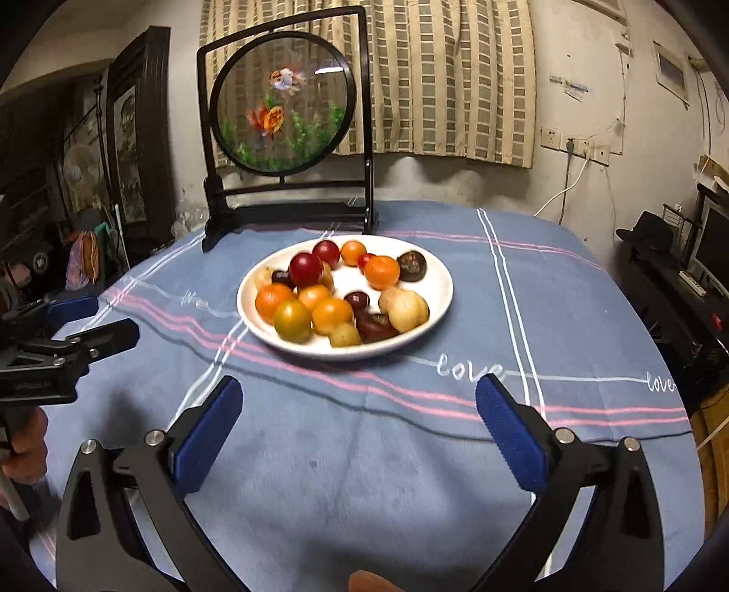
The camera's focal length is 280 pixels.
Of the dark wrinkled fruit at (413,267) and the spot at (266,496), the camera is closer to the spot at (266,496).
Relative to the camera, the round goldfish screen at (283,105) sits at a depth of 41.1 cm.
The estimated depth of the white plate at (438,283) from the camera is 33.0 cm.
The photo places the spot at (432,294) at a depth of 32.6 cm.
